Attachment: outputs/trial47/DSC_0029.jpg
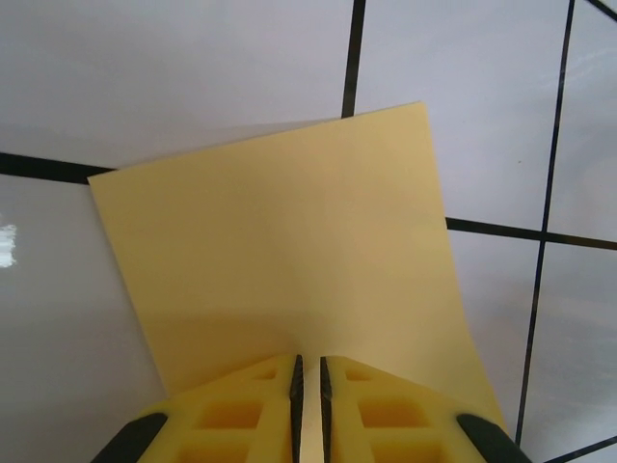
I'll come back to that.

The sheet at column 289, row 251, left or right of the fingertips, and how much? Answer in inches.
left 0.2 in
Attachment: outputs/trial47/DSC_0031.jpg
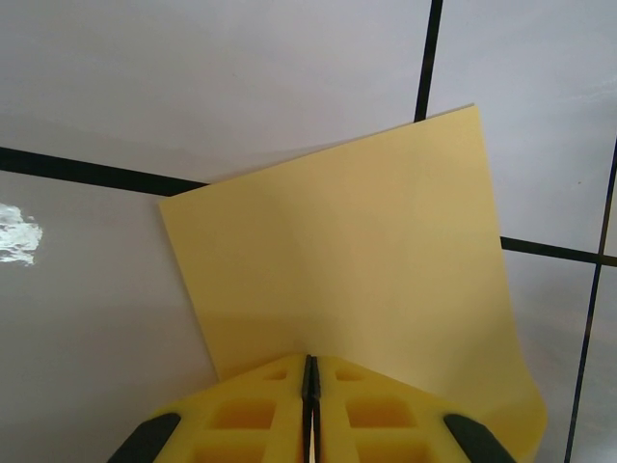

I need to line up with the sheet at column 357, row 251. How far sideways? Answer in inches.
right 0.4 in
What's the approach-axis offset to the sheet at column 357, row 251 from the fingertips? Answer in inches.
0.7 in
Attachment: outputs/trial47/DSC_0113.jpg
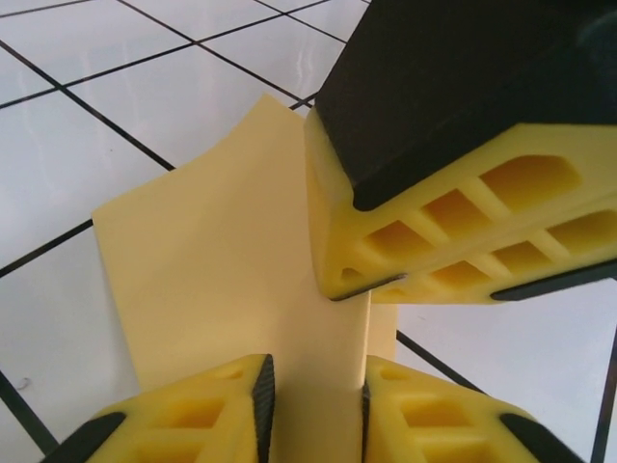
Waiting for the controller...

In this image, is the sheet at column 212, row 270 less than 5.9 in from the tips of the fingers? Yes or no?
yes
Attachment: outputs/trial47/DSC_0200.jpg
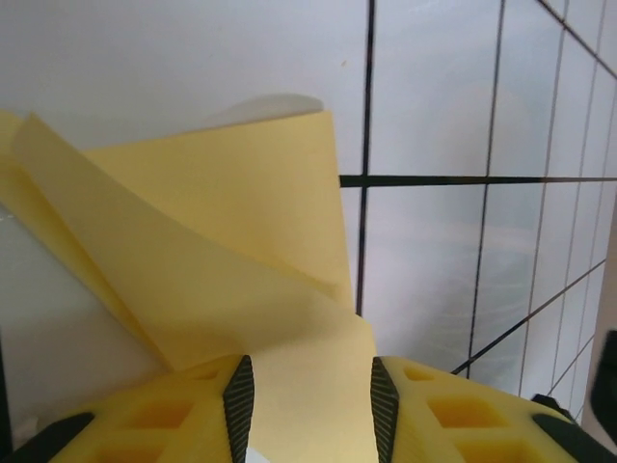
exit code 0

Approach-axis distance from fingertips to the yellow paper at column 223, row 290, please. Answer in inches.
0.2 in
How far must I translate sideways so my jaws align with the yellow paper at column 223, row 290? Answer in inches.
left 0.8 in
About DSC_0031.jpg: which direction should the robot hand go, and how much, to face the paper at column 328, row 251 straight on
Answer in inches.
right 0.2 in, up 1.0 in
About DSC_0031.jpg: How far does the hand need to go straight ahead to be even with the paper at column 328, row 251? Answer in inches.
0.6 in
